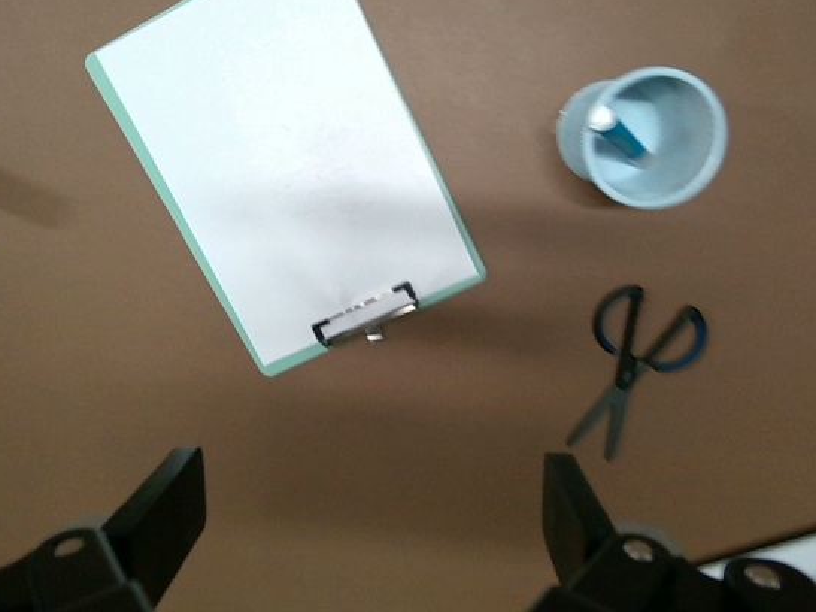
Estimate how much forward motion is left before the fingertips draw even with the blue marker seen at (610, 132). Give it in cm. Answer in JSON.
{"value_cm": 23.7}
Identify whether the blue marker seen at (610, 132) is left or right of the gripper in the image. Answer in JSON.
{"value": "right"}
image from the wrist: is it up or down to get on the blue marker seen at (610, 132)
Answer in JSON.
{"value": "up"}
